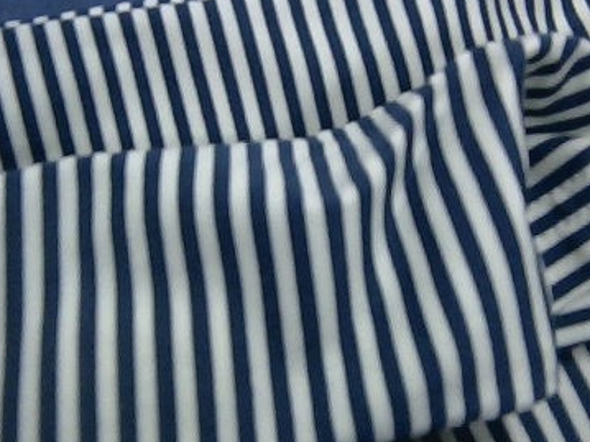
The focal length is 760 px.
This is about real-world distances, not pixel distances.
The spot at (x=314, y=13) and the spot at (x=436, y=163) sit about 2 inches from each other.
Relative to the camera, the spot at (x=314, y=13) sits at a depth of 7 inches.
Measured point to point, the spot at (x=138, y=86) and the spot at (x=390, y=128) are 2 inches apart.
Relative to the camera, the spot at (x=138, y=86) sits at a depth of 7 inches.
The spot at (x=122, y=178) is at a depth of 6 inches.
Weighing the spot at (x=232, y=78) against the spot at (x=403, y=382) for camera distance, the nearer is the spot at (x=403, y=382).
